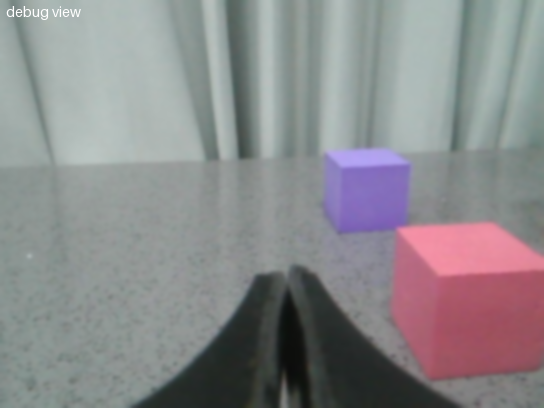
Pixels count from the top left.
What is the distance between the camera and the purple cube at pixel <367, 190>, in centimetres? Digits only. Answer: 40.2
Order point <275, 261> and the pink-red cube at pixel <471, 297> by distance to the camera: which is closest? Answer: pink-red cube at pixel <471, 297>
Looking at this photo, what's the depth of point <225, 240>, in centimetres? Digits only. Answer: 40.5
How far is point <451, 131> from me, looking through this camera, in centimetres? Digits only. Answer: 67.9
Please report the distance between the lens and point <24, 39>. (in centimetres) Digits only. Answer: 58.9
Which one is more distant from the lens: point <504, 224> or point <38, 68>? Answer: point <38, 68>
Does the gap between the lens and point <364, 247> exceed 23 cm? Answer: Yes
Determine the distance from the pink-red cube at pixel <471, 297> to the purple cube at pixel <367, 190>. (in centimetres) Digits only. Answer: 18.4
